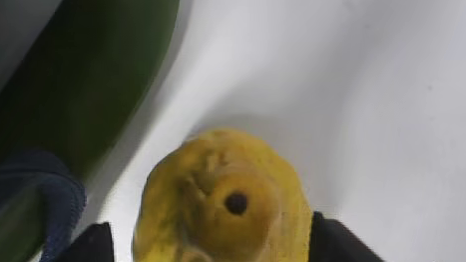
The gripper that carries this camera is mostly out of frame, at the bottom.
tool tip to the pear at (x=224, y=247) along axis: 0.018 metres
